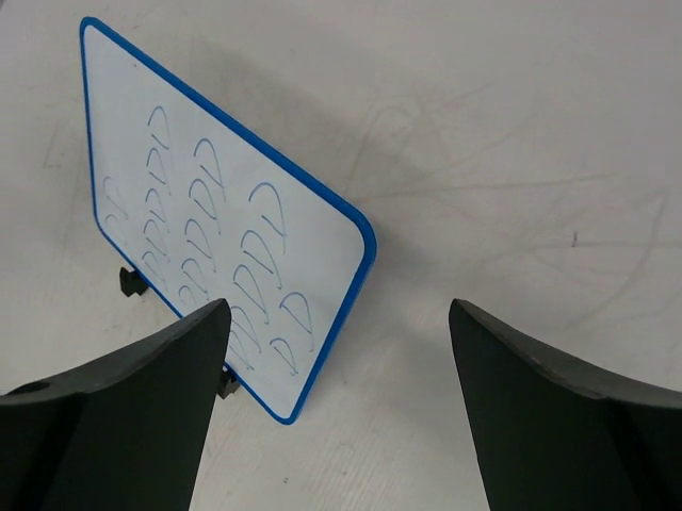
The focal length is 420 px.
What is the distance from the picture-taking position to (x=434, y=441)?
329 mm

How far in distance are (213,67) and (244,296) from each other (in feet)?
0.98

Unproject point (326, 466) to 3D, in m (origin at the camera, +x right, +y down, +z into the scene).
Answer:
(-0.013, 0.172, 0.346)

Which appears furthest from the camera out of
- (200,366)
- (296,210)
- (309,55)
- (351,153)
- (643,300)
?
(309,55)

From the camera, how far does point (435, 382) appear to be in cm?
33.8

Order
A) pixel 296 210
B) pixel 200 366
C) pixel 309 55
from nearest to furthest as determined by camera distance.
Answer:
1. pixel 200 366
2. pixel 296 210
3. pixel 309 55

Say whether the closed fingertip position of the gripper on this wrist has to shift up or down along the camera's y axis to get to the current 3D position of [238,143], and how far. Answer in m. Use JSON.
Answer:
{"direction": "up", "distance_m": 0.089}

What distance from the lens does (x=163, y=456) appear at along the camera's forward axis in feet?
0.31

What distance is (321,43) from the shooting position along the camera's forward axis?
0.43 metres

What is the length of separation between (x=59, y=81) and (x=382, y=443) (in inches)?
22.94

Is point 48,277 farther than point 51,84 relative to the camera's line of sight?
No

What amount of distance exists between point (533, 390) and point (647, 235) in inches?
12.18

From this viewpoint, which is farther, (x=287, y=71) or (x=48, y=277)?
(x=48, y=277)

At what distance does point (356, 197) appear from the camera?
0.39 meters

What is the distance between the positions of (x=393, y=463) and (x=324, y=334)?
0.472 feet

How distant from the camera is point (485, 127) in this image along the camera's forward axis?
36.8cm

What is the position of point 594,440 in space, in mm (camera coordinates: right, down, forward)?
(39, 28, 64)

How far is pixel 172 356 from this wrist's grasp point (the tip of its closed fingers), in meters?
0.06

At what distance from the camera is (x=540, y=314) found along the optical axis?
1.073 ft

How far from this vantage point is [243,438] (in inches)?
14.56

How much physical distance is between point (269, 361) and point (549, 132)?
30.1 centimetres

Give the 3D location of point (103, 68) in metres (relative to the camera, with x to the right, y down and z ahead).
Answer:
(-0.182, -0.147, 0.314)

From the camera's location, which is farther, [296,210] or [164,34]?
[164,34]

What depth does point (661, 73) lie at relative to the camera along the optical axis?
33.8 cm

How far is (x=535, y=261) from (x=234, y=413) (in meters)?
0.29

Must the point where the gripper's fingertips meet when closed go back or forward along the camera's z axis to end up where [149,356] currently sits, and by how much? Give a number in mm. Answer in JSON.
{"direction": "back", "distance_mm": 58}

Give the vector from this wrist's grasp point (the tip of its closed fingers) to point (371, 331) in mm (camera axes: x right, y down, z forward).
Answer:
(27, 43, 211)
